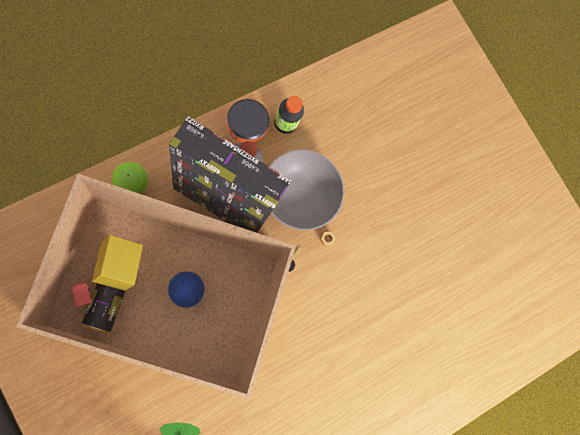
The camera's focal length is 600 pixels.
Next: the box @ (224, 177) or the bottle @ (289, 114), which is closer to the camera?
The box
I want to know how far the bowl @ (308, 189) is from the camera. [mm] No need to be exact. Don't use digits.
One thousand two hundred five millimetres
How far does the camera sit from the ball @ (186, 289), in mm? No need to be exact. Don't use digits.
One thousand sixty-three millimetres
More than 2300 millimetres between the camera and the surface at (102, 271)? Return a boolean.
False
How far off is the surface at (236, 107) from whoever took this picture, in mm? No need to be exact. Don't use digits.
One thousand one hundred eighty millimetres
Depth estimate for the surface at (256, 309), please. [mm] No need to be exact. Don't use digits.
One thousand one hundred forty-three millimetres
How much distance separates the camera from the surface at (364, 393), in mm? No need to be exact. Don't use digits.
One thousand one hundred fifty-one millimetres
